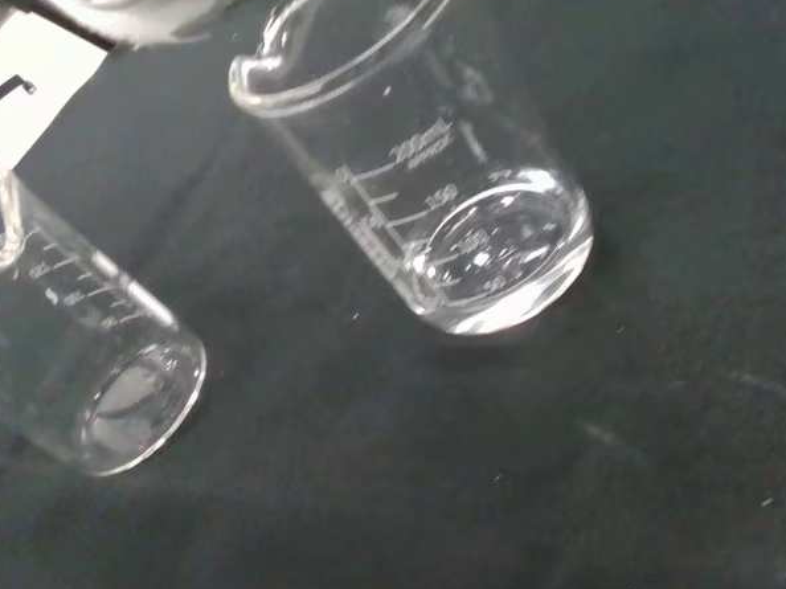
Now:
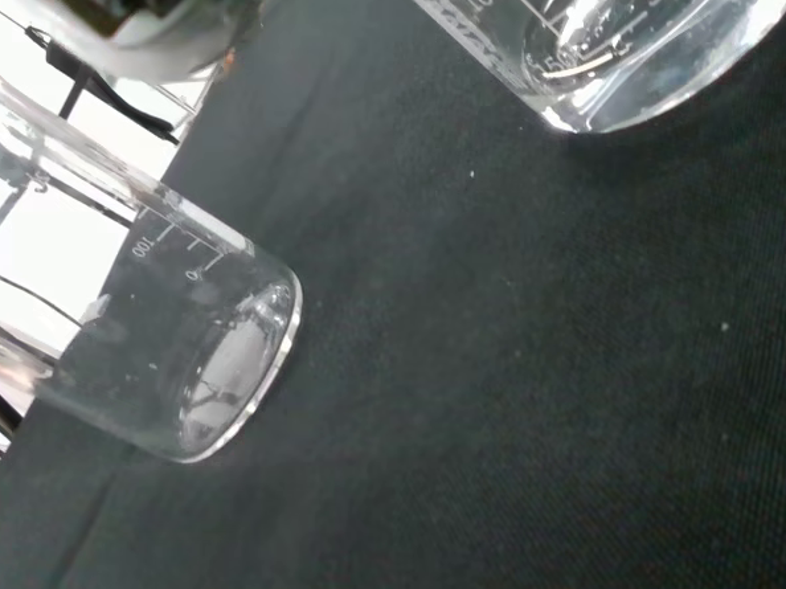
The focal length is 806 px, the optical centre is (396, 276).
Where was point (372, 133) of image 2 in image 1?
[268, 237]
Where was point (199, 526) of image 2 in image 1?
[108, 527]
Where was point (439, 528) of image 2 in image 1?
[323, 560]
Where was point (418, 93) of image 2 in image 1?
[312, 222]
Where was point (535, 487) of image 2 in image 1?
[387, 545]
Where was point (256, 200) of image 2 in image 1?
[142, 247]
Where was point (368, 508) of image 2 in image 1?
[270, 539]
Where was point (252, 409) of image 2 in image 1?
[159, 444]
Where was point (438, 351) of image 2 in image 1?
[325, 442]
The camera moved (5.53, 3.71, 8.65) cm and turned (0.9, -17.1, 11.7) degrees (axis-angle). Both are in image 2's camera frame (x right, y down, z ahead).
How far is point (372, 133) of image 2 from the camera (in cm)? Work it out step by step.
Same point in image 1: (268, 237)
Lens distortion: small
With the camera's turn undone = (268, 237) rotated by (-0.9, 17.1, -11.7) degrees = (505, 252)
Shift in x = 505 − 372 = 133 px
Pixels from centre = 505 − 396 = 109 px
Depth = (focal length × move right − pixels from centre × move ahead) / shift = (806 × 5.53 − 109 × 8.65) / 133 = (4457.18 − 942.85) / 133 = 3514.33 / 133 = 26.4 cm
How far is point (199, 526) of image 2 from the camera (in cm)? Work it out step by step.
Same point in image 1: (108, 527)
Lens distortion: small
With the camera's turn undone = (108, 527) rotated by (-0.9, 17.1, -11.7) degrees = (412, 555)
Shift in x = 412 − 199 = 213 px
Pixels from centre = 412 − 396 = 16 px
Depth = (focal length × move right − pixels from centre × move ahead) / shift = (806 × 5.53 − 16 × 8.65) / 213 = (4457.18 − 138.4) / 213 = 4318.78 / 213 = 20.3 cm
